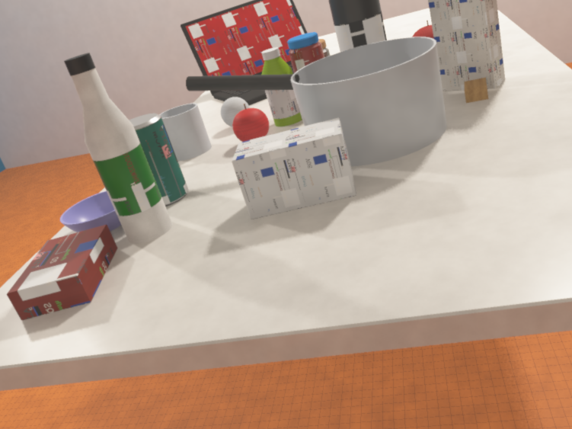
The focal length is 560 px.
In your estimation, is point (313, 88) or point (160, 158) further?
point (160, 158)

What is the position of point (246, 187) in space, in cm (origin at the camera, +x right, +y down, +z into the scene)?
(-4.7, -3.1, 66.4)

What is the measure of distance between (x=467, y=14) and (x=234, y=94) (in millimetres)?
605

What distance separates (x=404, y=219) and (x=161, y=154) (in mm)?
363

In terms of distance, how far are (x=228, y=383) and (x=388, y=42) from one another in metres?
1.02

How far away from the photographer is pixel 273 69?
966 millimetres

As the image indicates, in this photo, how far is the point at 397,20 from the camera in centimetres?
167.9

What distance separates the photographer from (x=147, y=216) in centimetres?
69.7

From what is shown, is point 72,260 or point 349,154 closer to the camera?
point 72,260

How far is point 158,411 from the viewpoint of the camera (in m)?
1.48

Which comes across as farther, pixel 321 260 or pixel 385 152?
pixel 385 152

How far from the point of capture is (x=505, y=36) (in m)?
1.15

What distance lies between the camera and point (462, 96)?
2.899 feet

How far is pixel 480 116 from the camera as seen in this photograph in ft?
2.57

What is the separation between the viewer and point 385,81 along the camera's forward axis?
68.7 cm

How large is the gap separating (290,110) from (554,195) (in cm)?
53.9

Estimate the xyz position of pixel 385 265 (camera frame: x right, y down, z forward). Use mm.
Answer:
(90, 46, 512)
